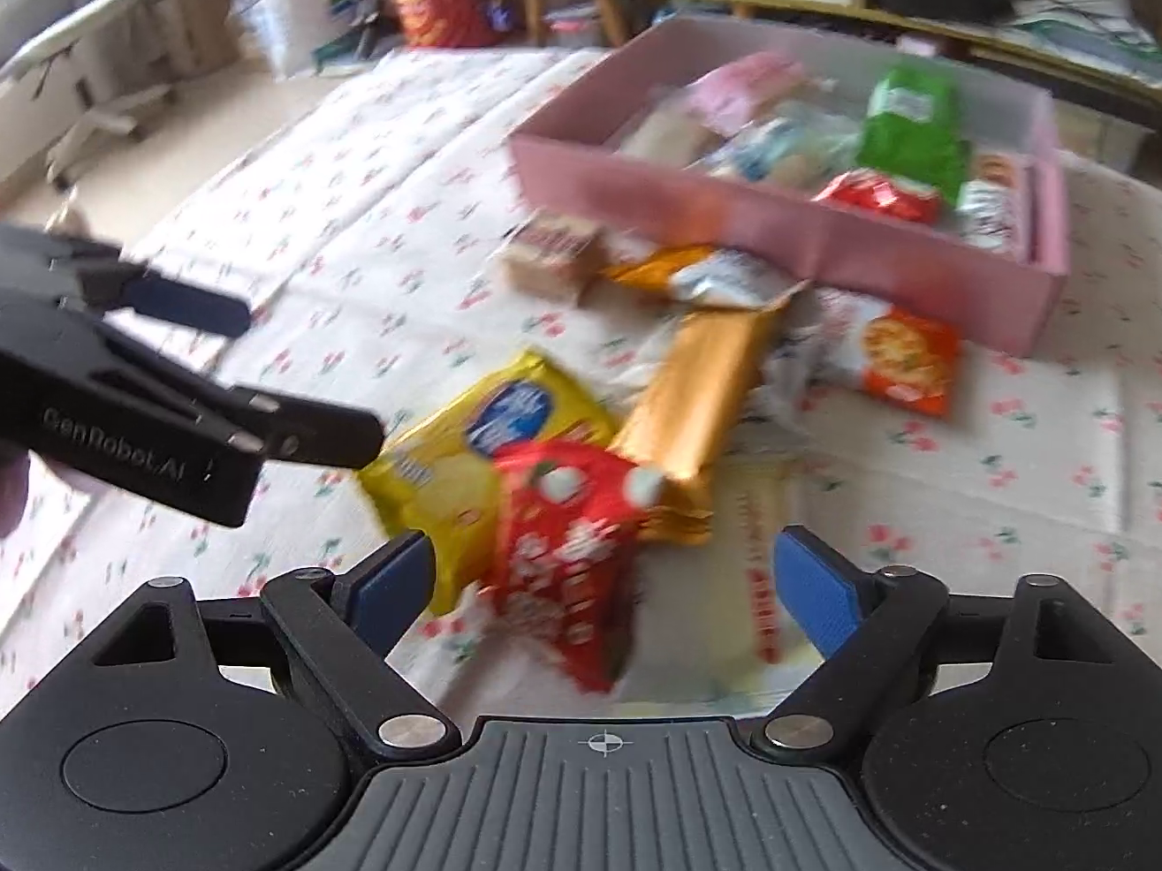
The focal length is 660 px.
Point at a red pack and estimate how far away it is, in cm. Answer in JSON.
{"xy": [573, 502], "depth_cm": 17.0}
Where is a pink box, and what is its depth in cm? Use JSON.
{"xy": [996, 299], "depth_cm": 22.3}
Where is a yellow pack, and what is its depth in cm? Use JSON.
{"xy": [431, 481], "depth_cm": 19.7}
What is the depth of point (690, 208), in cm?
27.2
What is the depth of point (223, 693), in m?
0.056
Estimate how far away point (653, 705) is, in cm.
16.1
